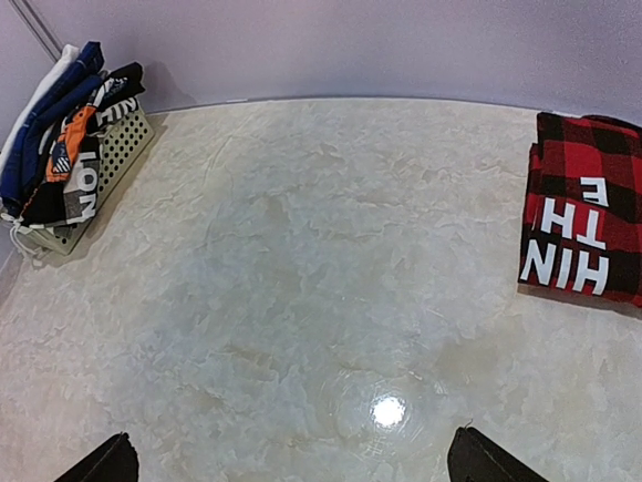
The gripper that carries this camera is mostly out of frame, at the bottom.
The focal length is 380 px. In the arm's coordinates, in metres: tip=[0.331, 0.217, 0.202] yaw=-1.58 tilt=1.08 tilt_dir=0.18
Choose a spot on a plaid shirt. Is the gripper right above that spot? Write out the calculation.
Plaid shirt: at (581, 235)
Spot straight below the gripper: (379, 477)
Error right in the image ≈ 0.203 m
Error up in the image ≈ 0.149 m
Image right, in the arm's axes = (cos(yaw), sin(yaw)) = (cos(-1.58), sin(-1.58)) = (-0.009, -1.000)
Image up, in the arm's axes = (-sin(yaw), cos(yaw)) = (1.000, -0.009)
Move = error right × image right + error up × image up = 0.203 × (-0.009, -1.000) + 0.149 × (1.000, -0.009) = (0.147, -0.204) m
Goal = tip + move = (0.331, 0.217) + (0.147, -0.204) = (0.478, 0.013) m
Length of the move = √(0.147² + (-0.204)²) = 0.251 m
Lined up (within 0.02 m)? 0.251 ≥ 0.02, so no
